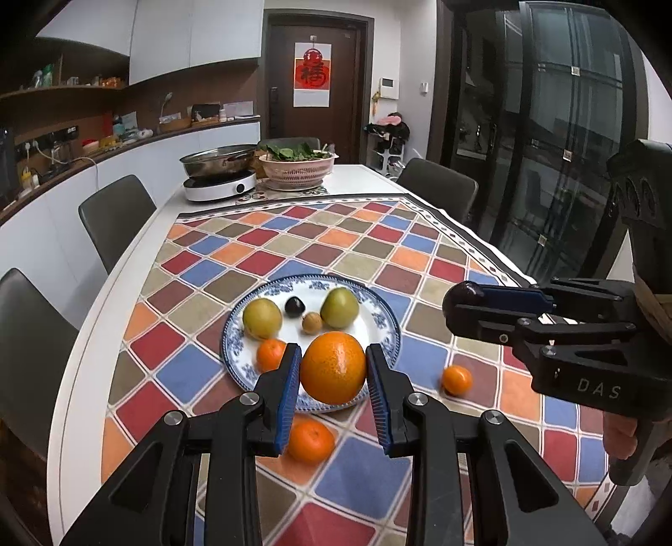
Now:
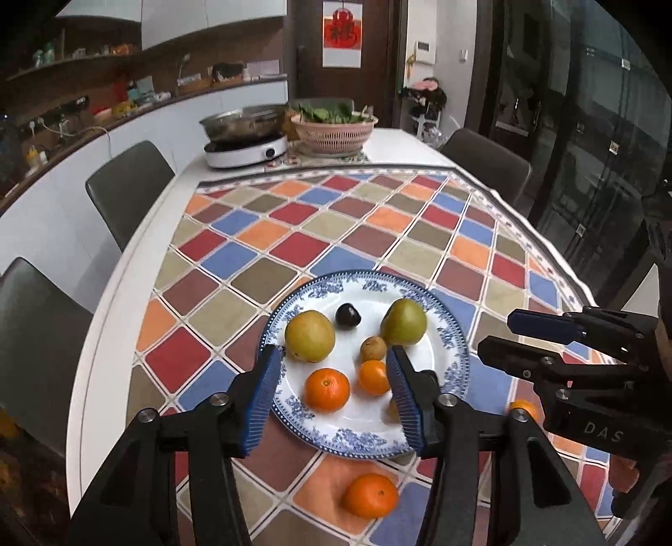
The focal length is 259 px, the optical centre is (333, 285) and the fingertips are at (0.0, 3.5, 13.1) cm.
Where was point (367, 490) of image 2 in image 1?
[305, 437]
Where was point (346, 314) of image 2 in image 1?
[293, 305]
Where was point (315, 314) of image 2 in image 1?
[265, 301]
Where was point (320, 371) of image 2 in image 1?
[268, 342]
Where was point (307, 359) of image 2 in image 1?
[258, 335]
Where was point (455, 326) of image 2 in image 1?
[388, 312]
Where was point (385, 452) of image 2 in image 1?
[323, 406]
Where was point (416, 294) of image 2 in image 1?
[354, 289]
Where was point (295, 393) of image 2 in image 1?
[249, 362]
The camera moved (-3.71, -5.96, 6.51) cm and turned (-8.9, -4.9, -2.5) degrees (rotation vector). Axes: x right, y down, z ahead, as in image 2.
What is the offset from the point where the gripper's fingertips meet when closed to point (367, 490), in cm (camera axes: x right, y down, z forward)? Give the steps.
In image 1: (305, 437)
Lens distortion: too large to triangulate
Depth ≈ 14.3 cm
Right of the camera ≈ 2.5 cm
Down from the camera ≈ 14.9 cm
Offset = (right, down, depth) - fingertips = (2.5, 14.9, 14.3) - (0.0, 3.5, 13.1) = (2.5, 11.4, 1.2) cm
Would the fingertips close on that exact spot? no
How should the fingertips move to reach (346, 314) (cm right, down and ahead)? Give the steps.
In image 1: (293, 305)
Lens distortion: small
With the camera's turn undone = (293, 305) rotated by (8.9, 4.9, 2.5) degrees = (316, 263)
Parallax in y = 263 - 314 = -51 px
Pixels from centre = 263 - 285 = -22 px
Depth = (focal length * move down - pixels from centre * move ahead) / parallax = (259 * (-5.96) - (-22) * 6.51) / (-51) = (-1543.64 - (-143.22)) / (-51) = -1400.42 / (-51) = 27.5 cm
Right of the camera = (x - centre x) * depth / focal length = (346 - 333) * 27.5 / 259 = 1.4 cm
Down from the camera = (y - centre y) * depth / focal length = (314 - 285) * 27.5 / 259 = 3.1 cm
Offset = (right, down, depth) - fingertips = (1.4, 3.1, 27.5) - (0.0, 3.5, 13.1) = (1.4, -0.4, 14.4) cm
Would the fingertips close on that exact spot? no
